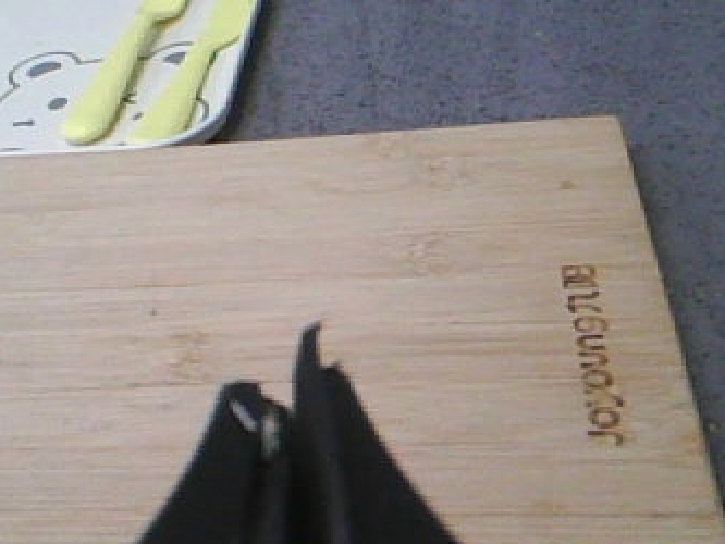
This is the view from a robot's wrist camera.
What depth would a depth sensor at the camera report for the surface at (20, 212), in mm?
397
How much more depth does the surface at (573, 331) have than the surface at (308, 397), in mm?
213
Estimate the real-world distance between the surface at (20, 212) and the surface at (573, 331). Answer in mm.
208
